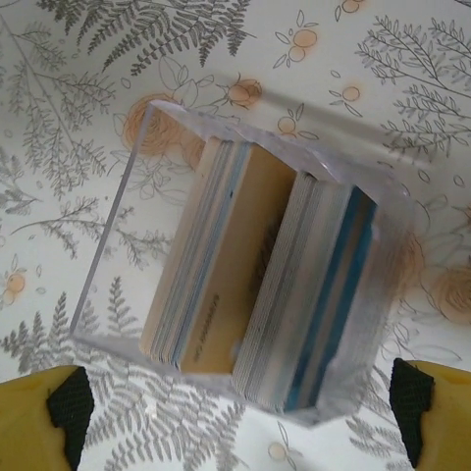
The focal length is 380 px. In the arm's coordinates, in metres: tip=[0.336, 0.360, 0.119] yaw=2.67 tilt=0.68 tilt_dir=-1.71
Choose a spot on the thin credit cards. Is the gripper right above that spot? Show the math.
Thin credit cards: at (312, 285)
Where the gripper would land: (272, 359)
Offset right in the picture ≈ 0.016 m
Offset up in the picture ≈ 0.026 m
Picture right, in the arm's axes = (cos(yaw), sin(yaw)) = (cos(2.67), sin(2.67)) = (-0.891, 0.454)
Picture up, in the arm's axes = (-sin(yaw), cos(yaw)) = (-0.454, -0.891)
Move = offset right × picture right + offset up × picture up = 0.016 × (-0.891, 0.454) + 0.026 × (-0.454, -0.891) = (-0.026, -0.016) m
Target = tip + move = (0.336, 0.360) + (-0.026, -0.016) = (0.310, 0.344) m
Length of the move = √((-0.026)² + (-0.016)²) = 0.031 m
Lined up (within 0.02 m)? 0.031 ≥ 0.02, so no
